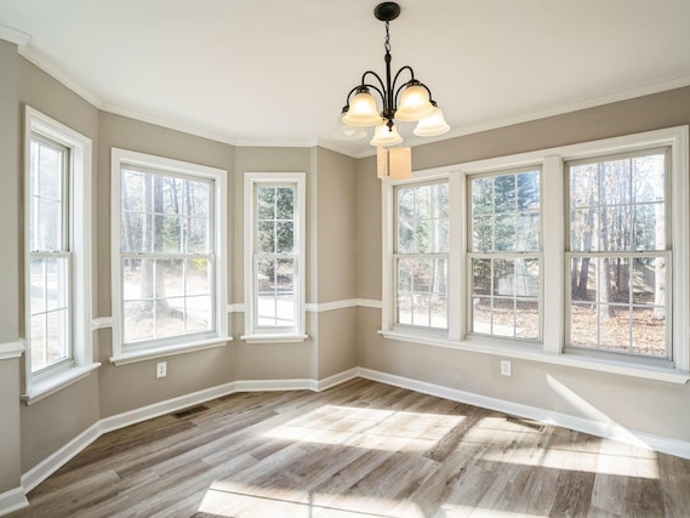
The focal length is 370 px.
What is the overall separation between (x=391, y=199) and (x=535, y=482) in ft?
9.33

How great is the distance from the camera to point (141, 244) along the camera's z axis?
330cm

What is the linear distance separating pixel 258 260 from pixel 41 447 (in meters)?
2.23

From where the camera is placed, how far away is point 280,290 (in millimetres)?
4029

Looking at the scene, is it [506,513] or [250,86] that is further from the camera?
[250,86]

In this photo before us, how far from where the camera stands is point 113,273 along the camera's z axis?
3066 mm

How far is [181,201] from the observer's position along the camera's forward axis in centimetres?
357

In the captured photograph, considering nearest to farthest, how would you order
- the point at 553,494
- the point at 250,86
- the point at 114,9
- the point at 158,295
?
the point at 114,9 → the point at 553,494 → the point at 250,86 → the point at 158,295

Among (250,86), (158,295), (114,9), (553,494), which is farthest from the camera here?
(158,295)

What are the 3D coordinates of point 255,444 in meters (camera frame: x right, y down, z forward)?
(-0.68, 1.40, 2.82)

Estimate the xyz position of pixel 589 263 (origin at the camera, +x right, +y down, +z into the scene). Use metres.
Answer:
(2.01, 0.04, 3.10)

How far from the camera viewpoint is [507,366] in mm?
3389

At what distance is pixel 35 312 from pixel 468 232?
3.55 m

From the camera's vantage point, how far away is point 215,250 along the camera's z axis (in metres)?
3.80

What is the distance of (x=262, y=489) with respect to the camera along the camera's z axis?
2.29 metres

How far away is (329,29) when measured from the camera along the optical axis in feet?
6.73

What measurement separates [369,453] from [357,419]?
1.91ft

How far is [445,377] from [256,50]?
3274mm

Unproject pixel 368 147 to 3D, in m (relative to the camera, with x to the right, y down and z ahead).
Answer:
(0.26, -1.26, 4.23)

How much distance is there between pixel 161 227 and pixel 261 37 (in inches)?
80.5

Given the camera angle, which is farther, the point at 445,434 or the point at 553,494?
the point at 445,434

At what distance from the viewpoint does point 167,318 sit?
11.5ft

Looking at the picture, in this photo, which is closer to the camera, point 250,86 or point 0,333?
point 0,333
